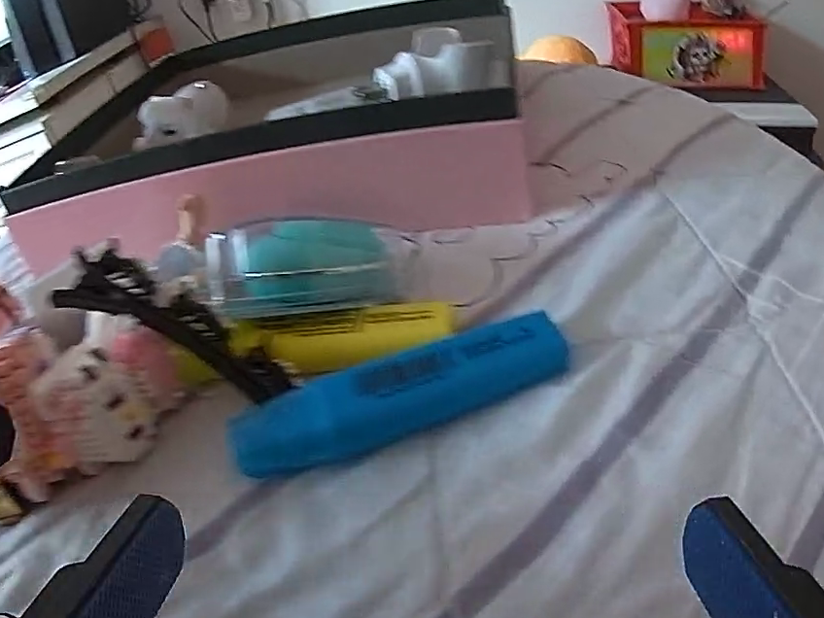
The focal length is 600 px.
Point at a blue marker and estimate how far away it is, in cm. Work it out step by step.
Location: (345, 415)
Edges: (233, 450), (567, 345)
Span in pixels = √((567 - 233)² + (450 - 345)²) = 350 px
Actual span ≈ 10.2 cm
Distance from the camera = focal length · actual span / span in pixels = 600 · 10.2 / 350 = 17.5 cm
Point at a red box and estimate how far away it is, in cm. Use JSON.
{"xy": [712, 51], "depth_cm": 106.7}
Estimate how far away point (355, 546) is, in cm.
14.6
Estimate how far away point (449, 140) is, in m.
0.23
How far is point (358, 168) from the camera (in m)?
0.24
